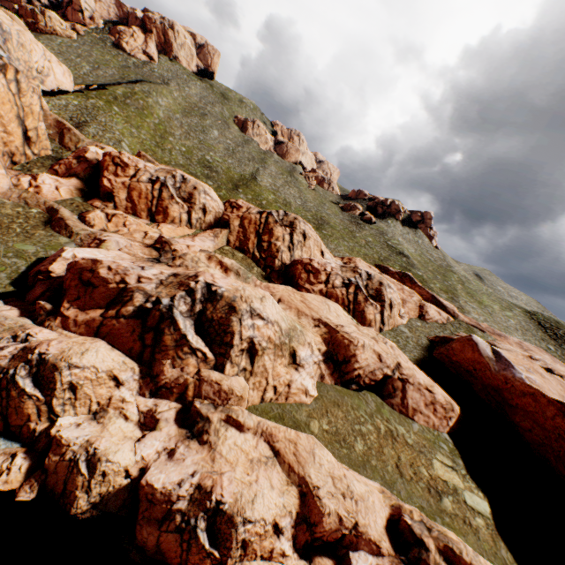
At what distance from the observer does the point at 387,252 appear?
67.5m

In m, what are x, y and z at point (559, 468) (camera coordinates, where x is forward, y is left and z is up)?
(25.94, -25.41, -17.06)

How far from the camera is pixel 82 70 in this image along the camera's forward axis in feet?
234

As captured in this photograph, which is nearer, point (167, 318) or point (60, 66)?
point (167, 318)

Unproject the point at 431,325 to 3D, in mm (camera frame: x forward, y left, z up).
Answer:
(45688, -24057, -6925)

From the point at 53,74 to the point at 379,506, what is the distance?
8044 centimetres

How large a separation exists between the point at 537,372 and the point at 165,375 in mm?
37301

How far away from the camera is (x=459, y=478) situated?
74.8 ft

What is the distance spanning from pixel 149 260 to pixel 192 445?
62.9 feet

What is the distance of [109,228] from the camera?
3350cm

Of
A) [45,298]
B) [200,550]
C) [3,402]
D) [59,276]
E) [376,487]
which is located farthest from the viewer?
[59,276]

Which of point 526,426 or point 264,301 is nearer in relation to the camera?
point 264,301

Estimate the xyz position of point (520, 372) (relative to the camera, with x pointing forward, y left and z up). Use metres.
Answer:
(29.28, -24.66, -9.38)

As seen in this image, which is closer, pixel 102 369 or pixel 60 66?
pixel 102 369

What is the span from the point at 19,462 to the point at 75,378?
4145 mm

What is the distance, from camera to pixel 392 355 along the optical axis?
29312 millimetres

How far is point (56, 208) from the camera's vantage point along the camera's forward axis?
106 feet

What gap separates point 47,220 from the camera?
30734 mm

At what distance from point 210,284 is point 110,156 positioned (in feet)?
101

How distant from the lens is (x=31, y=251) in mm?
25906

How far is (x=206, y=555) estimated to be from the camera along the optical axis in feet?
41.7

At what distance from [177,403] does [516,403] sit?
3278cm

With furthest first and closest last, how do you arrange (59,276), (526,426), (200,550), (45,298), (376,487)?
1. (526,426)
2. (59,276)
3. (45,298)
4. (376,487)
5. (200,550)
